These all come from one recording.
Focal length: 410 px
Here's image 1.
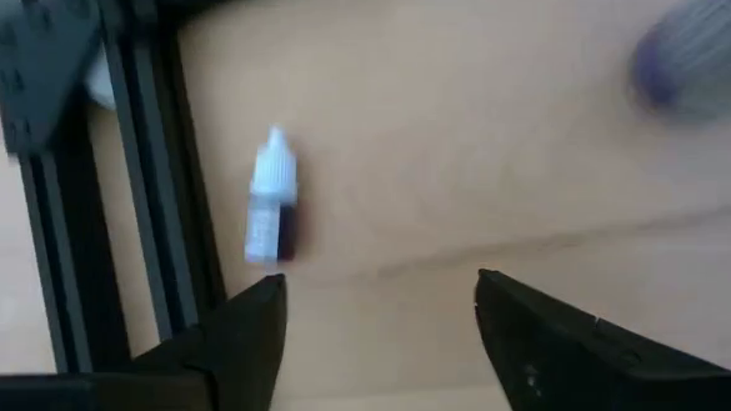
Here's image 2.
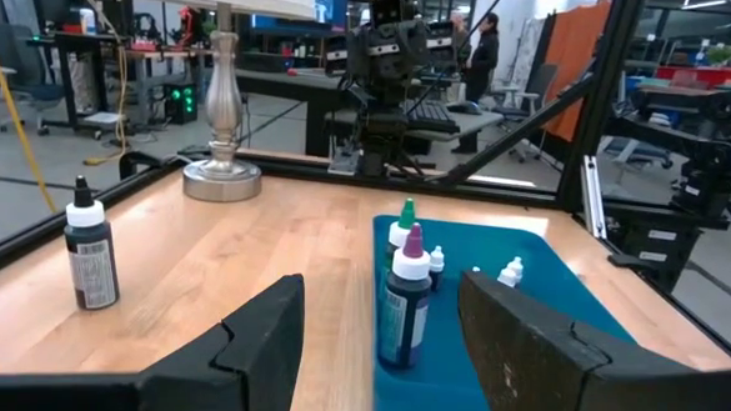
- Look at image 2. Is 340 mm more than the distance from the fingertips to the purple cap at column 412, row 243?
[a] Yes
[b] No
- a
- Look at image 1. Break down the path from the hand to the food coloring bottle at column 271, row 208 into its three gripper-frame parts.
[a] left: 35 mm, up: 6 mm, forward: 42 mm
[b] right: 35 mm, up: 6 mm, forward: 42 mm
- a
